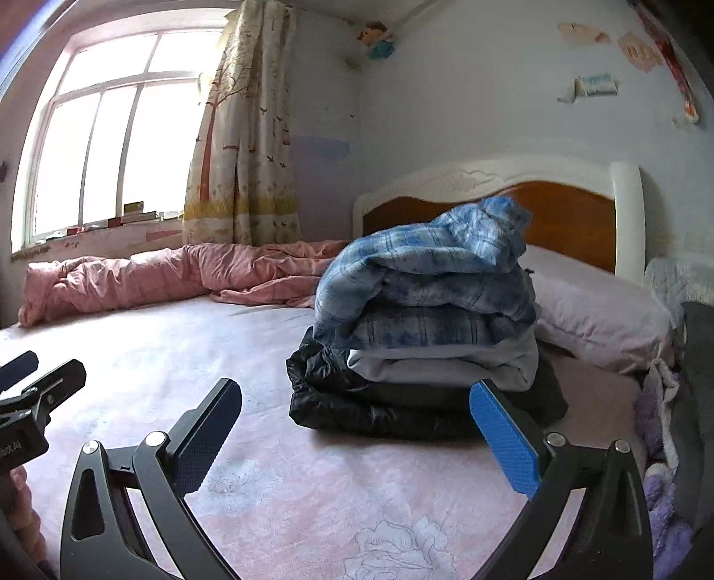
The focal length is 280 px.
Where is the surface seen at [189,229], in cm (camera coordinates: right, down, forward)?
(-77.0, -33.4, 107.3)

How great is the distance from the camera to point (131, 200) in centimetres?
104.8

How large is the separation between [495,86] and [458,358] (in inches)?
47.13

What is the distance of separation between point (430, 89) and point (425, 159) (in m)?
0.41

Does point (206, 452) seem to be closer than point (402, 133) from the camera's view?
Yes

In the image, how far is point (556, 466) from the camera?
0.159 ft

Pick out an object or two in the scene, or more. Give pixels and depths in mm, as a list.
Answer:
- headboard (558, 210): 685 mm

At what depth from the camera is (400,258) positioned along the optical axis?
204 millimetres

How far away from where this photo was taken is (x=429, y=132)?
110.3 centimetres

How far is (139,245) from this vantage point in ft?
3.29

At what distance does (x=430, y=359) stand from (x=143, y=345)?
574 millimetres

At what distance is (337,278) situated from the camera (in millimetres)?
225

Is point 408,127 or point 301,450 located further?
point 408,127

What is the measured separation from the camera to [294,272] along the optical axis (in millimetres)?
853

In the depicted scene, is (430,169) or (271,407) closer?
(271,407)

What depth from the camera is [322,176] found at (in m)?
1.48

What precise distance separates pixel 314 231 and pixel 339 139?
617mm

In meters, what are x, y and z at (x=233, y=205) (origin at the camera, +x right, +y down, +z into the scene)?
(-0.561, -0.440, 1.114)
